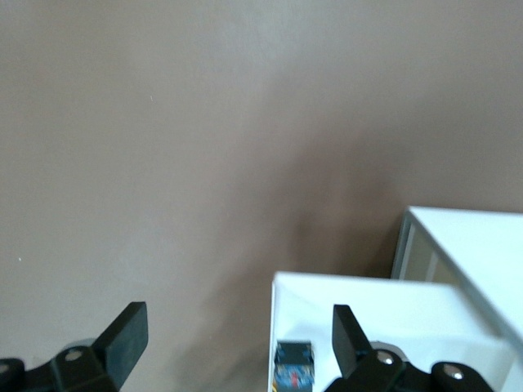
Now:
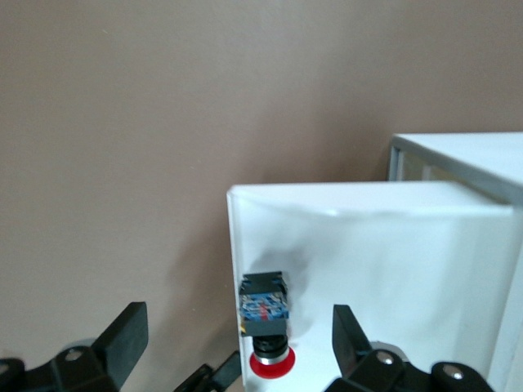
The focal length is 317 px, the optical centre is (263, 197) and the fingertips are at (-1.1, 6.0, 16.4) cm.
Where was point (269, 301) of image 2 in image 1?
[300, 372]
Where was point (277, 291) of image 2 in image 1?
[307, 364]
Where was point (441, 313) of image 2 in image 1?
out of view
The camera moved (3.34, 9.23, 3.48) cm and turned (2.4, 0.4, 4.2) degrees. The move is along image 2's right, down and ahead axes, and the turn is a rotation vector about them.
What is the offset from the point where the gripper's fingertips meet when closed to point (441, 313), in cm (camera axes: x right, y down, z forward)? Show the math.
Same point in image 1: out of view, so can't triangulate
Estimated depth ≈ 21.3 cm
Right of the camera ≈ 12.1 cm
Down from the camera ≈ 7.9 cm
From the fingertips = (right, down, depth) − fingertips = (12.1, 7.9, 21.3) − (-1.1, 6.0, 16.4) = (13.2, 1.9, 4.9) cm
Between the fingers? no
